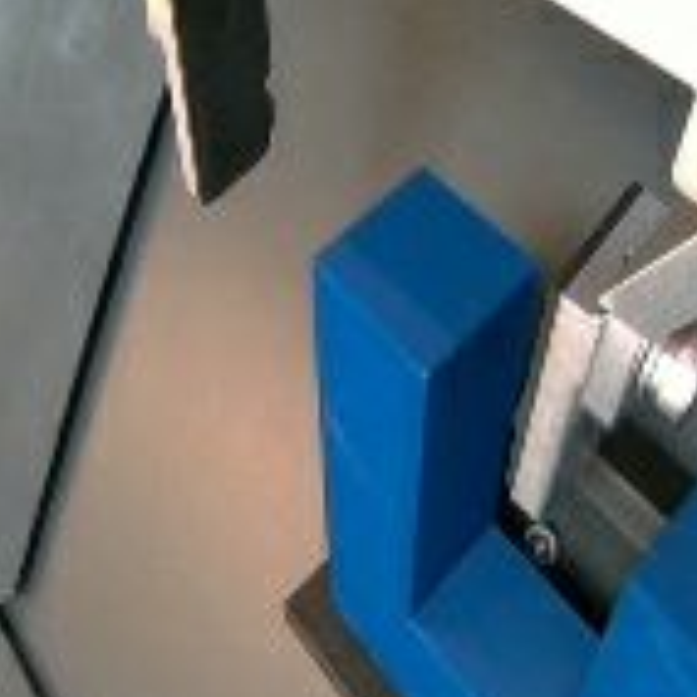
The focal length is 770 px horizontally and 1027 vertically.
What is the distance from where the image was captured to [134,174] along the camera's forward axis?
30.8 cm

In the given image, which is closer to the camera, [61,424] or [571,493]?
[571,493]

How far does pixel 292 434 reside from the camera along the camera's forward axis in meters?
0.27

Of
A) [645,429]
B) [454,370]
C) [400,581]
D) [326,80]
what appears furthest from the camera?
[326,80]

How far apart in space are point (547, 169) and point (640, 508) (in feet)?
0.29

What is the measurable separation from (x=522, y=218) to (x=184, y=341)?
141mm

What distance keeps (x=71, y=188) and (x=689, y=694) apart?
270 mm

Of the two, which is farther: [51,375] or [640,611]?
[51,375]

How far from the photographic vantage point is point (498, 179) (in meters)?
0.23

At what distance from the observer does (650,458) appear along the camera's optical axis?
0.18 m

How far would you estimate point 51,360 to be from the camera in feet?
1.07

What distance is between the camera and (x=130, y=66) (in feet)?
0.98

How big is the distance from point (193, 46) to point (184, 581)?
18.9cm

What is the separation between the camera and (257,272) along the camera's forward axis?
0.917 ft

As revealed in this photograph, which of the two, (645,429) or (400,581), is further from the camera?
(645,429)

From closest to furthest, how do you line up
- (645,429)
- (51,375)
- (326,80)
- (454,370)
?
(454,370), (645,429), (326,80), (51,375)

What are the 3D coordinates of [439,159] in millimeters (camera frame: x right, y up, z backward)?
(27, 42, -238)

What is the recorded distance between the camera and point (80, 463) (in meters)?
0.34

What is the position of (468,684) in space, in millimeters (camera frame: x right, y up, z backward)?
(27, -57, -167)

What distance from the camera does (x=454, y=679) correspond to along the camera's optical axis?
0.17 metres

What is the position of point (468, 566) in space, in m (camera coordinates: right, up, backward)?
(0.029, -0.040, -0.183)

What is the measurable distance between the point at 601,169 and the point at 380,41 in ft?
0.26

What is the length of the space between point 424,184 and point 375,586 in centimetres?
7.4
